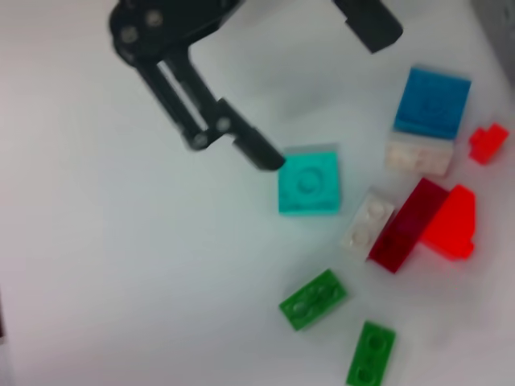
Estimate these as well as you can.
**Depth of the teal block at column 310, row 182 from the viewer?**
256 millimetres

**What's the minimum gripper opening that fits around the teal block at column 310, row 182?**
32 millimetres

